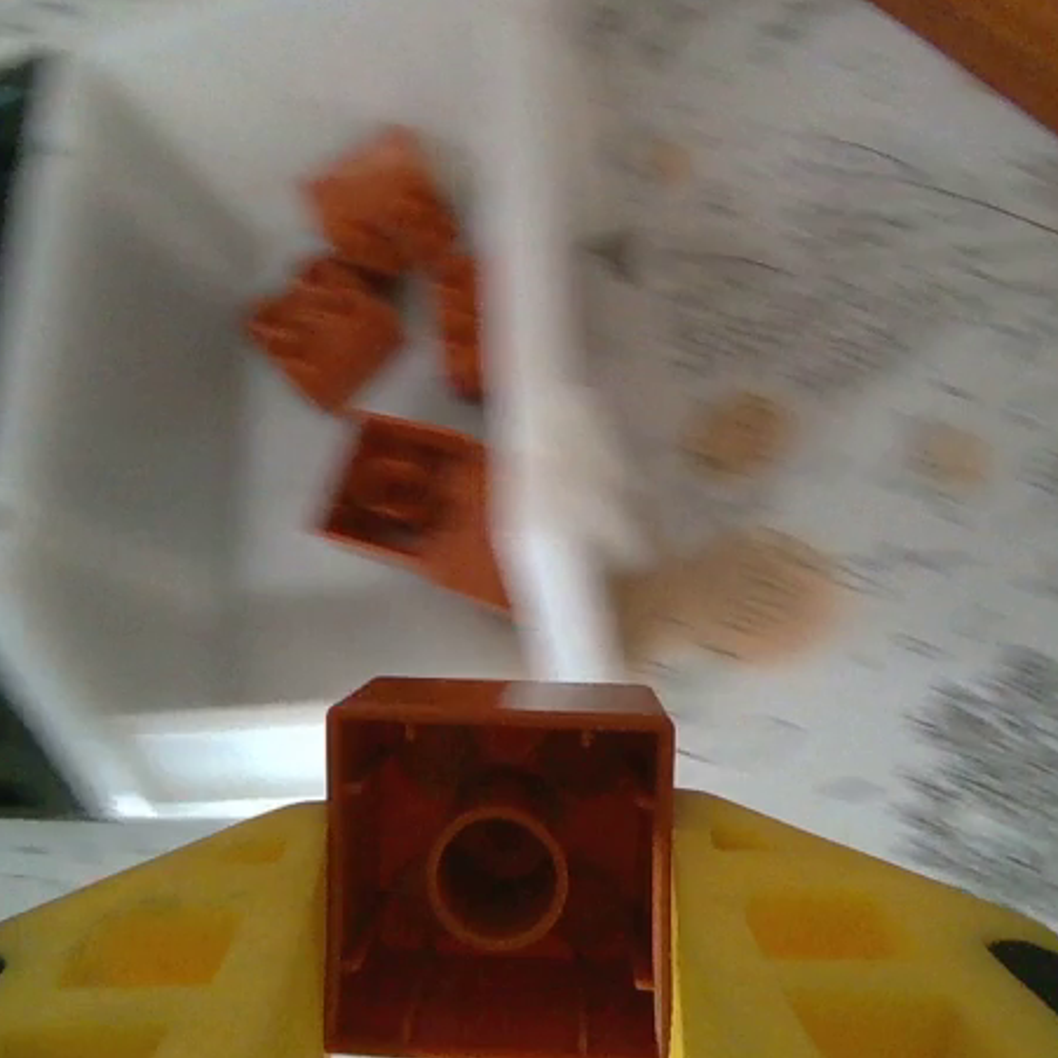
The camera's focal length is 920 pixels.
**Suppose the brown lego at [498, 810] and the brown-orange lego at [388, 219] traded spots. Would the brown lego at [498, 810] then be farther from the camera than the brown-orange lego at [388, 219]?**
yes

**Suppose the white plastic tray at [141, 582] and a cup placed at the exact middle of the image trade positions. Which way does the cup travel, right or left?**
left

